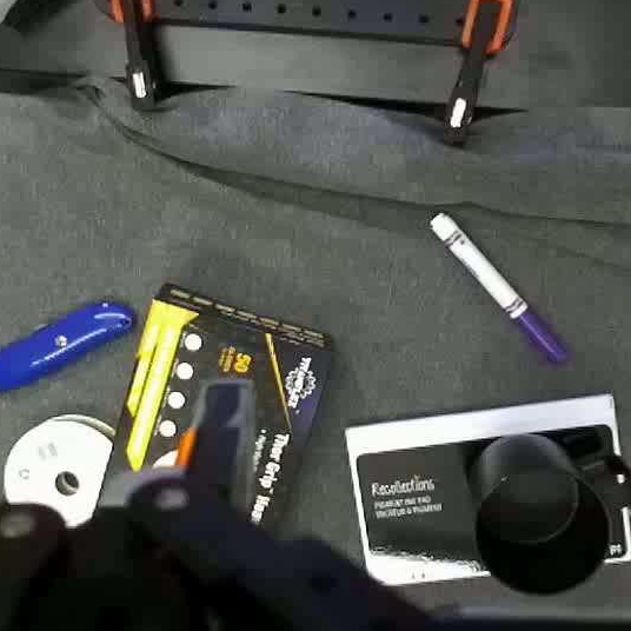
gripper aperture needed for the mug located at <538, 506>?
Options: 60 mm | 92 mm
92 mm
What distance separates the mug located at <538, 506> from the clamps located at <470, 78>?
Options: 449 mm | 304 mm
304 mm
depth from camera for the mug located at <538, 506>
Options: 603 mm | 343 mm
603 mm
